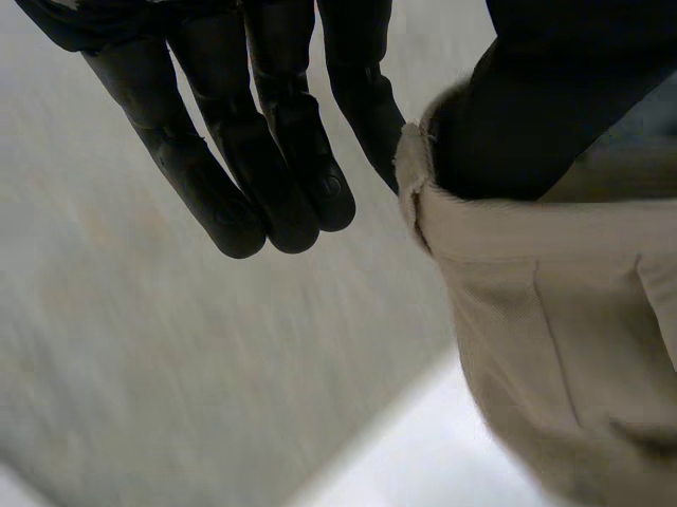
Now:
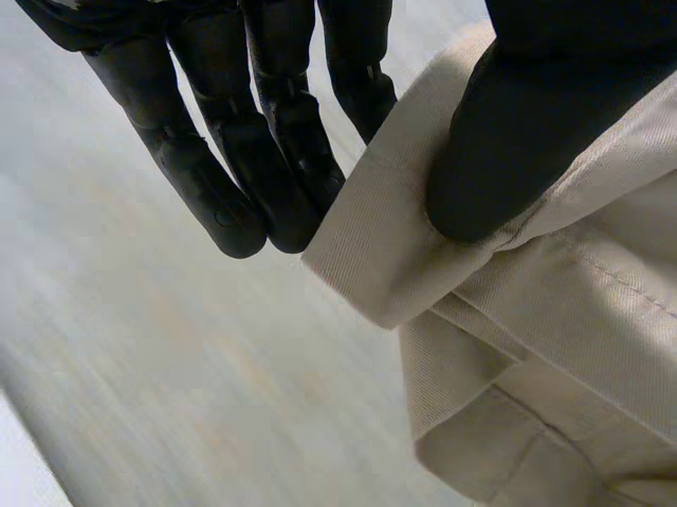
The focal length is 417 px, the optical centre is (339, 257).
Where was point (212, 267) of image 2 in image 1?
[33, 123]
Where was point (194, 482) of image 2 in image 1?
[33, 346]
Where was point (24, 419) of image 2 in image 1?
out of view
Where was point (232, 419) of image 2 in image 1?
[71, 285]
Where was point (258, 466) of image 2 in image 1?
[103, 327]
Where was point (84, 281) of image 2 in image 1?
out of view
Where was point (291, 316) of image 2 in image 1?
[132, 180]
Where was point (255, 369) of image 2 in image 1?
[94, 234]
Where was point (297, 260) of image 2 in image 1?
hidden
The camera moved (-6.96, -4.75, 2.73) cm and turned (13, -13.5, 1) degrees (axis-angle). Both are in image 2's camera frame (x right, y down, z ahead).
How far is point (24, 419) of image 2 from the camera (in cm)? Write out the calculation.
Same point in image 1: out of view, so can't triangulate
Depth ≈ 55.1 cm
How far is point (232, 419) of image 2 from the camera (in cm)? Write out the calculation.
Same point in image 1: (71, 285)
Lens distortion: small
With the camera's turn undone = (71, 285) rotated by (-13, 13.5, -1) degrees = (187, 378)
Shift in x = 187 - 232 = -45 px
Pixels from centre = 187 - 339 = -152 px
Depth = (focal length * move right - pixels from centre * move ahead) / shift = (417 * (-6.96) - (-152) * 2.73) / (-45) = (-2902.32 - (-414.96)) / (-45) = -2487.36 / (-45) = 55.3 cm
